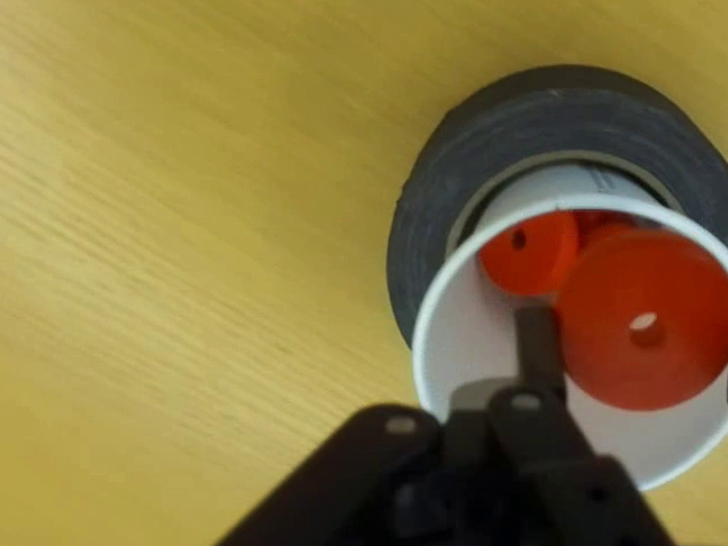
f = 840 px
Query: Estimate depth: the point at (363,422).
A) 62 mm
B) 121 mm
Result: B
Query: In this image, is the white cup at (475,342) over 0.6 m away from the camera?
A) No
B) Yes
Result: A
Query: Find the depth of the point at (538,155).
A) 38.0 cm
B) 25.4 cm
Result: B
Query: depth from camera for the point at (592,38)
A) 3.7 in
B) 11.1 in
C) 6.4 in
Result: B
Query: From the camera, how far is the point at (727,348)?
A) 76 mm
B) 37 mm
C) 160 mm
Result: C
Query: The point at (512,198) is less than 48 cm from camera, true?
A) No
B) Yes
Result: B
